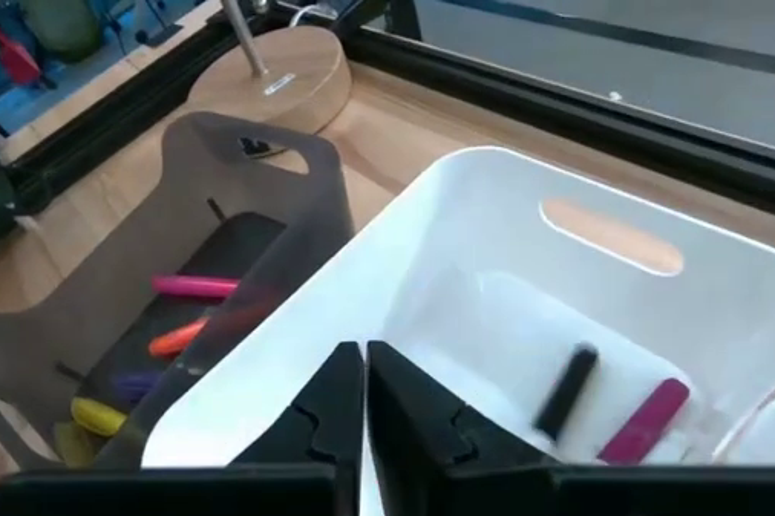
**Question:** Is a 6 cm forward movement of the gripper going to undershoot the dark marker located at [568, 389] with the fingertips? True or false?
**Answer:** True.

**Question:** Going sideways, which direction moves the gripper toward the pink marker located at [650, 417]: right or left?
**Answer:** Right.

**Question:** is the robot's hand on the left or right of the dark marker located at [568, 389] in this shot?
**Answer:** Left.

